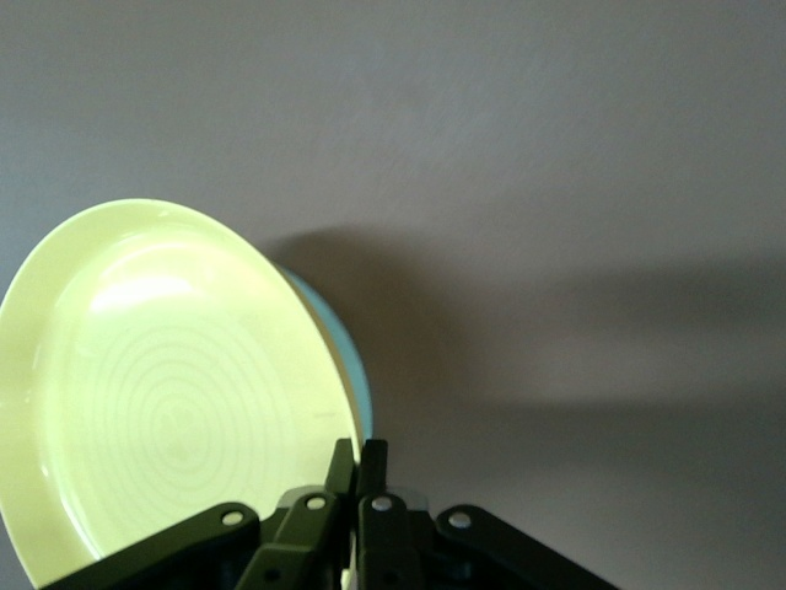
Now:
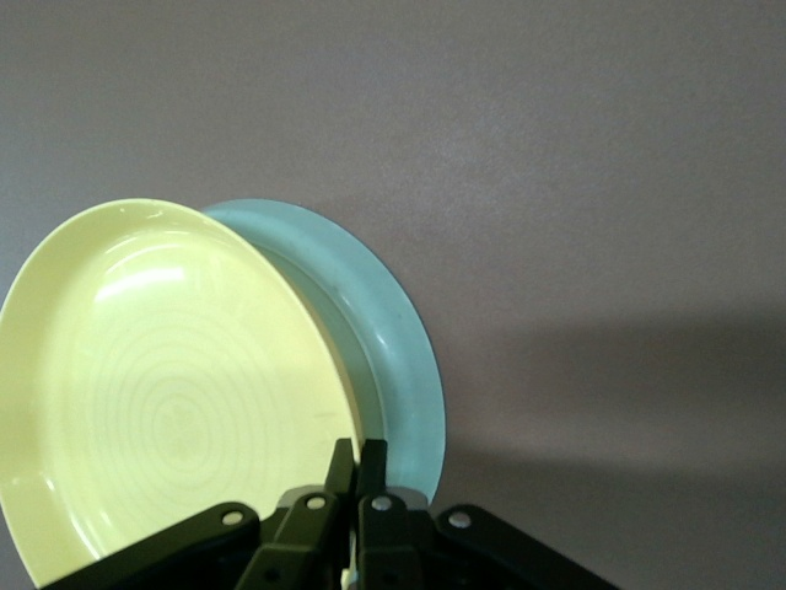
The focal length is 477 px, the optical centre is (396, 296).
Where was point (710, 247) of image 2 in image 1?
[528, 326]
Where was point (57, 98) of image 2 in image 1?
[63, 158]
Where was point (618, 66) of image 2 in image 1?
[476, 201]
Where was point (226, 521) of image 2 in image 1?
on the gripper
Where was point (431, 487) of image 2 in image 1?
hidden
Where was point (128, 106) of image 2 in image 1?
[125, 173]
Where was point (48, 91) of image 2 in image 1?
[55, 151]
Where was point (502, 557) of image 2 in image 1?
on the gripper
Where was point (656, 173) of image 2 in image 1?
[497, 275]
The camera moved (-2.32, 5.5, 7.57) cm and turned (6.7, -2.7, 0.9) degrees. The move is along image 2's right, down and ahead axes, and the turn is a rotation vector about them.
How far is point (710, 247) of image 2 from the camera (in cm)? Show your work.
Same point in image 1: (528, 326)
Lens distortion: small
Without the rotation = (528, 326) rotated by (-6.7, 2.7, -0.9) degrees = (556, 381)
Shift in x = 556 - 710 = -154 px
Pixels from centre = 556 - 396 = 160 px
Depth = (focal length * move right - pixels from centre * move ahead) / shift = (477 * (-2.32) - 160 * 7.57) / (-154) = (-1106.64 - 1211.2) / (-154) = -2317.84 / (-154) = 15.1 cm
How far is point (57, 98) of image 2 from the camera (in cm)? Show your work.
Same point in image 1: (63, 158)
Lens distortion: small
Without the rotation = (63, 158) rotated by (-6.7, 2.7, -0.9) degrees = (102, 225)
Shift in y = 225 - 98 = 127 px
Pixels from centre = 225 - 296 = -71 px
Depth = (focal length * move down - pixels from centre * move ahead) / shift = (477 * 5.5 - (-71) * 7.57) / 127 = (2623.5 - (-537.47)) / 127 = 3160.97 / 127 = 24.9 cm
